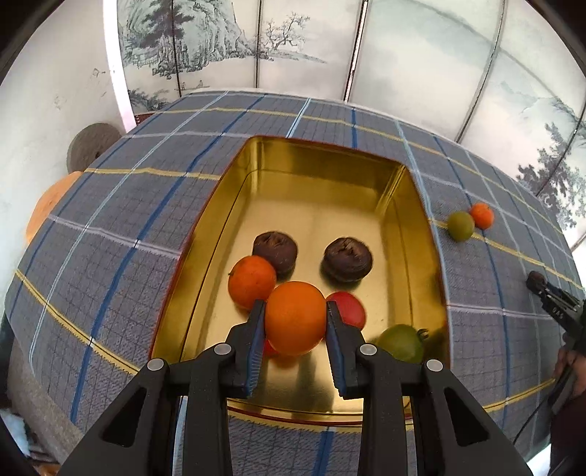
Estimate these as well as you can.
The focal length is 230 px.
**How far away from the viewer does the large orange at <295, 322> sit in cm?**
10.0

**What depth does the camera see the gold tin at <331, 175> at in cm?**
24.7

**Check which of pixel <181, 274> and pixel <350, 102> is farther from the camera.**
pixel <350, 102>

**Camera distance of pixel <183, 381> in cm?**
6.3

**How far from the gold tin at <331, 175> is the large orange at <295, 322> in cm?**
19.3

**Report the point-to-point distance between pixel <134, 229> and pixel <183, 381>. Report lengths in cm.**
19.7

